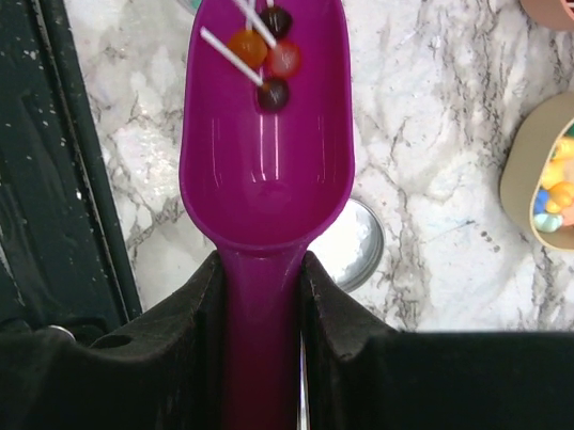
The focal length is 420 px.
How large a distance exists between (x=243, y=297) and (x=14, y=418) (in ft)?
0.306

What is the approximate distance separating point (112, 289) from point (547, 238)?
30.9cm

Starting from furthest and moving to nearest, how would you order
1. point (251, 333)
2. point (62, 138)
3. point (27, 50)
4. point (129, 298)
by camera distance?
point (129, 298)
point (62, 138)
point (27, 50)
point (251, 333)

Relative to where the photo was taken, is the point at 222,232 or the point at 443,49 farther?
the point at 443,49

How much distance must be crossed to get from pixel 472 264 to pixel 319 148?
0.745 ft

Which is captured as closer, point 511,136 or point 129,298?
point 511,136

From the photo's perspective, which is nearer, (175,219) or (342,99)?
(342,99)

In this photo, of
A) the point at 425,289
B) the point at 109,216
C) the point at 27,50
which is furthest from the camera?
the point at 425,289

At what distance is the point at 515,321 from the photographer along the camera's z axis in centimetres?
35.6

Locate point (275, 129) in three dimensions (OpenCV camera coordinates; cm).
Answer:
(-0.4, -3.3, 15.9)

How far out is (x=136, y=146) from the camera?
264mm

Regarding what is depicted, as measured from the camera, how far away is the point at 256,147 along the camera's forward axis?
0.157 metres

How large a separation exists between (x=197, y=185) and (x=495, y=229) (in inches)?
10.19

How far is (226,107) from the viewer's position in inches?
6.18

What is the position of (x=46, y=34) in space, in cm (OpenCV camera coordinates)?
(-13.9, -10.4, 23.5)

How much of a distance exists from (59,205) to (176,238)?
79 mm

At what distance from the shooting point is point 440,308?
34.2cm

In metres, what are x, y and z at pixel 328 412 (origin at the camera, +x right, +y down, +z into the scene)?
(0.006, 0.029, 0.063)

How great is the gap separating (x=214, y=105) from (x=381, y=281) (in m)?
0.218

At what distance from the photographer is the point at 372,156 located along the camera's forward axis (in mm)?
282

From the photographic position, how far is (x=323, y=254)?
12.18 inches

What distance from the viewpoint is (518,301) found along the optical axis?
0.347 metres

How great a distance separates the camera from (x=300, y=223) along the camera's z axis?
0.441 feet
